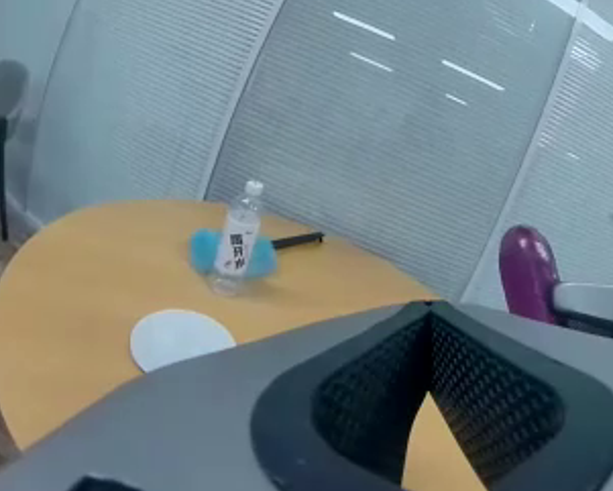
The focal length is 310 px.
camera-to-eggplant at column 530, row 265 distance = 8 inches
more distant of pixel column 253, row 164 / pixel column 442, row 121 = Pixel column 253, row 164
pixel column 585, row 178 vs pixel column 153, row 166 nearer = Pixel column 585, row 178
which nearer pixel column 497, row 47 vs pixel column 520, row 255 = Pixel column 520, row 255
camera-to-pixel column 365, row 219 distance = 45 inches
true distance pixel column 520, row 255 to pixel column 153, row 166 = 56 inches
